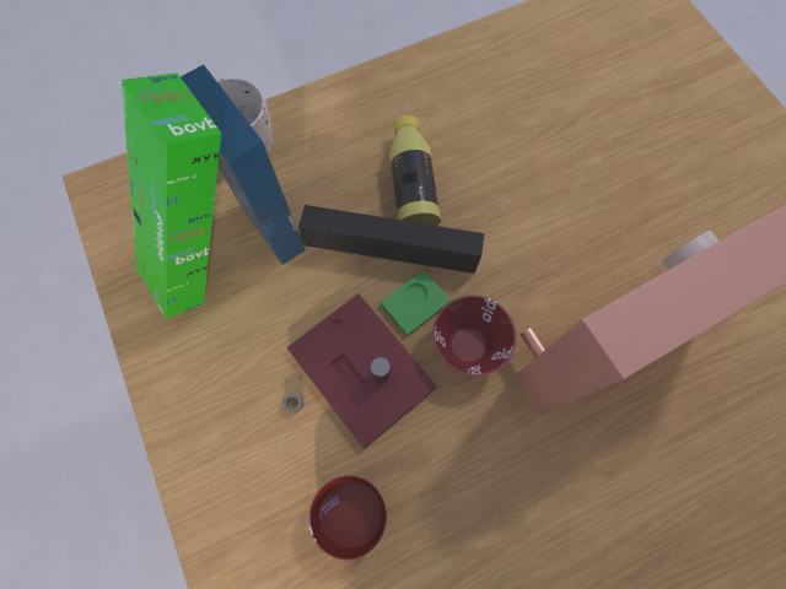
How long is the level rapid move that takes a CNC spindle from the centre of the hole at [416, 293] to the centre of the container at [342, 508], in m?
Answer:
Approximately 0.236 m
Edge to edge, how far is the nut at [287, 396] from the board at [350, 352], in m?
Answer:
Approximately 0.018 m
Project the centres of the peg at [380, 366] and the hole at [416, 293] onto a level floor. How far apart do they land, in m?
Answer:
Approximately 0.099 m
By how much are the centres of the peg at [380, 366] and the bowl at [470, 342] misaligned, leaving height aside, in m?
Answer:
Approximately 0.100 m
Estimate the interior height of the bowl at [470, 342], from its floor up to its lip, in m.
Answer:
Approximately 0.043 m
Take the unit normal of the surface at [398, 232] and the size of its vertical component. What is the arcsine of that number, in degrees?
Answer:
Approximately 90°
